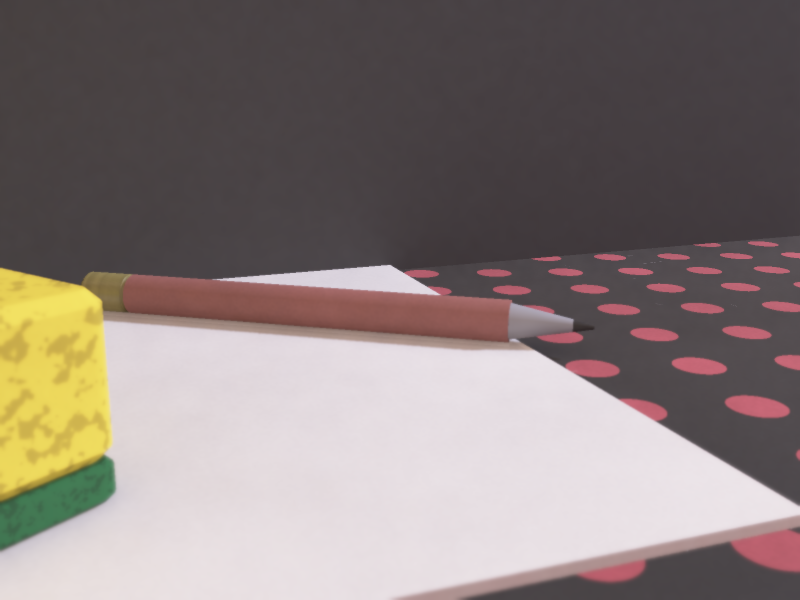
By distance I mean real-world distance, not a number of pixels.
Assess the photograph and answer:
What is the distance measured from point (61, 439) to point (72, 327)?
1.5 cm

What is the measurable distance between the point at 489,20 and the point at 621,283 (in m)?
0.10

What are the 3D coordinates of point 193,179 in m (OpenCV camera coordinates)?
(-0.060, -0.035, 0.241)

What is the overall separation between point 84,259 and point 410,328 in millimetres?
102

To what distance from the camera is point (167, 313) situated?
0.678ft

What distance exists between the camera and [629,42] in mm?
295

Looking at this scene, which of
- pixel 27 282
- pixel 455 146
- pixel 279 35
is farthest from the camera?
pixel 455 146

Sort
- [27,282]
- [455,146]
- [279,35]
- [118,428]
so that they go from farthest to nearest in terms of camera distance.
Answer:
1. [455,146]
2. [279,35]
3. [118,428]
4. [27,282]

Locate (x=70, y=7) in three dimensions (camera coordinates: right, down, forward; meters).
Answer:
(-0.087, -0.077, 0.218)

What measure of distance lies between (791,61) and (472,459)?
0.28 metres

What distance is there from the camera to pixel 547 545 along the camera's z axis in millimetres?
106

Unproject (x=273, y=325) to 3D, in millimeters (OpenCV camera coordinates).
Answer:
(-31, 6, 203)

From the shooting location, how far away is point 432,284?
25.6cm

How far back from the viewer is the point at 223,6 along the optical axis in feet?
0.77

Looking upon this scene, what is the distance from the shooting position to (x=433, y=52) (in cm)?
26.4

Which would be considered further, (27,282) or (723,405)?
(723,405)

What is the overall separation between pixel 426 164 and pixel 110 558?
0.630 ft

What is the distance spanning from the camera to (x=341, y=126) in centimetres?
25.7

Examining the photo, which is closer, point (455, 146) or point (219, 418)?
point (219, 418)

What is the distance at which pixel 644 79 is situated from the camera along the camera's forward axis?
0.30 meters

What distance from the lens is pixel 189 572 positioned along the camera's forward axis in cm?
9.9

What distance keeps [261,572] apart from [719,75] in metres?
0.28

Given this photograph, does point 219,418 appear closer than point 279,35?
Yes
